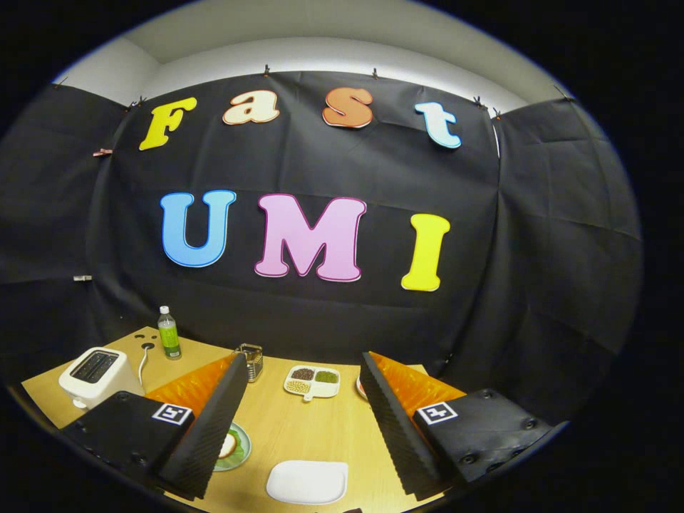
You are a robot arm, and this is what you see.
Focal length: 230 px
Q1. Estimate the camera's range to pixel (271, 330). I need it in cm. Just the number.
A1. 74.7

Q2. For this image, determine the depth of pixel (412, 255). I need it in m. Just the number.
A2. 0.759

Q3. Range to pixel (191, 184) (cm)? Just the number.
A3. 69.0

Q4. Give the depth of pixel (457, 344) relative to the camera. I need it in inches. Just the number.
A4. 32.2

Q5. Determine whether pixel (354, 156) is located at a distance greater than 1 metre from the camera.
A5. no

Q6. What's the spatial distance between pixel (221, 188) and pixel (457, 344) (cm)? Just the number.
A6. 113.3

